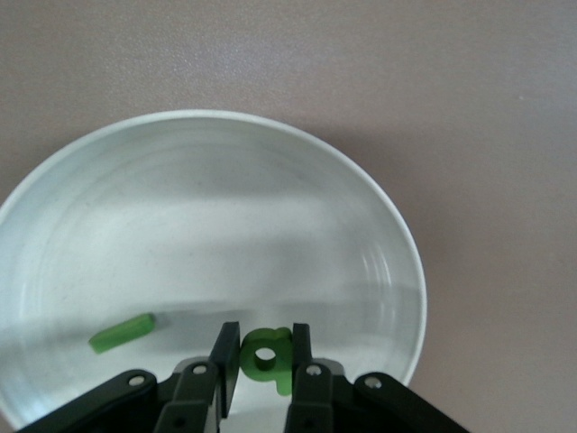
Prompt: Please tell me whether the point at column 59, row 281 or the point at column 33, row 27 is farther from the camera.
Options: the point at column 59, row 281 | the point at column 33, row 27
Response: the point at column 59, row 281

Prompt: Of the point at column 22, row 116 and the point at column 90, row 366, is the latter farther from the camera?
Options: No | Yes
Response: Yes

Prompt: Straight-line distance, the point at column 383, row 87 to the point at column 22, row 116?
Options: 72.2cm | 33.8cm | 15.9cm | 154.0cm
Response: 15.9cm

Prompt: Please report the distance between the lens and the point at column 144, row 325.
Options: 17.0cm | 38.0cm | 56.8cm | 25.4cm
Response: 17.0cm

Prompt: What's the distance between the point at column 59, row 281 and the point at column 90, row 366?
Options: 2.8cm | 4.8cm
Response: 4.8cm

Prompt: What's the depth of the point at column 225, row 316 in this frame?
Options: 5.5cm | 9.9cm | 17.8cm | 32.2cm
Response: 17.8cm

